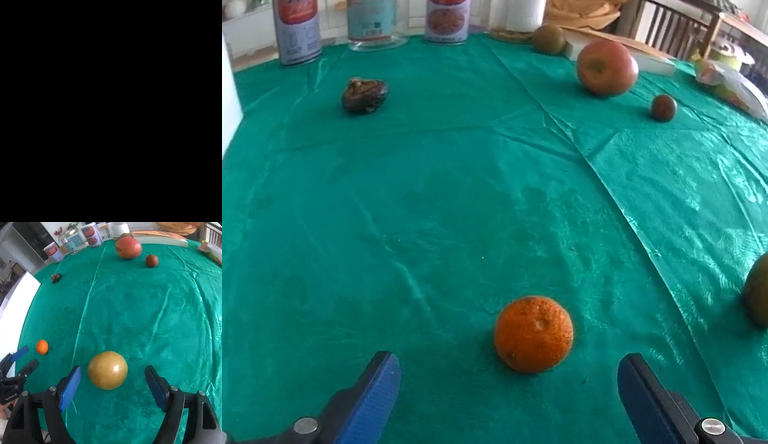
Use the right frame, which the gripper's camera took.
Is the orange seen at 533,334 farther from the camera than the surface at 456,330? -> No.
Is the surface at 636,230 farther from the camera than the surface at 492,57? -> No.
Is the surface at 384,41 farther from the camera than the surface at 684,325? -> Yes.
Is the surface at 462,347 farther from the camera than the surface at 542,50? -> No.
